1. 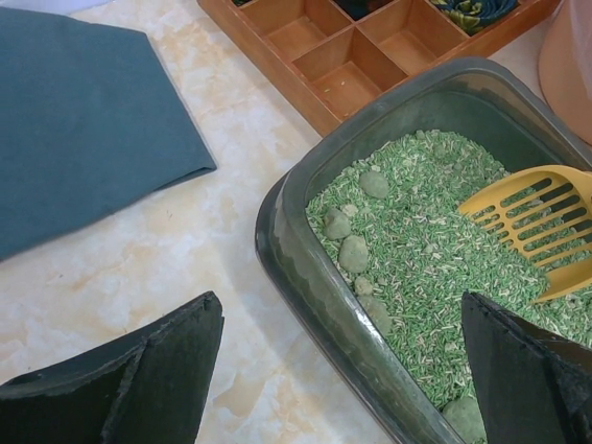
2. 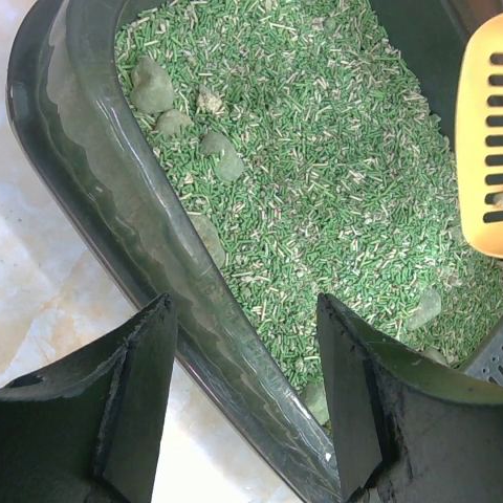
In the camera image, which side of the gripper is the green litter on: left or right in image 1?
right
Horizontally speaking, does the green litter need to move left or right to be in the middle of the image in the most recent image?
left
